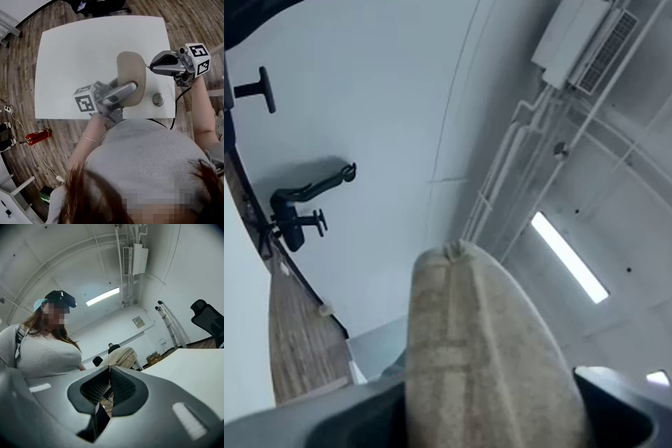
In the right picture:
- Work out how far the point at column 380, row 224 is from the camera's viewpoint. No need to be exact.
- approximately 2.9 m
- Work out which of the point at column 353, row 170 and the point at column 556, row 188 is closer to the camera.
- the point at column 353, row 170
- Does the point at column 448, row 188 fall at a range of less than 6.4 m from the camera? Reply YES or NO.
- YES
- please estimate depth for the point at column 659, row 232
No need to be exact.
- approximately 1.6 m
